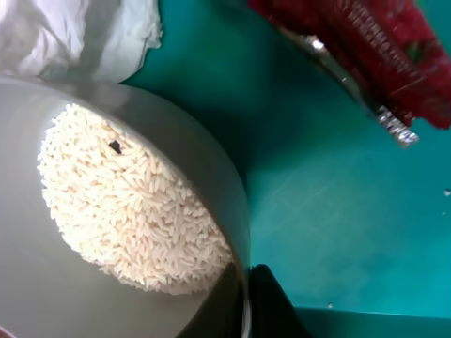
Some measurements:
**Which half of a mirrored copy of this photo contains the red snack wrapper @ (375, 33), right or left?**
Left.

**To hide the part of the white napkin @ (52, 38), which half of the photo should you cover, the left or right?**
Left.

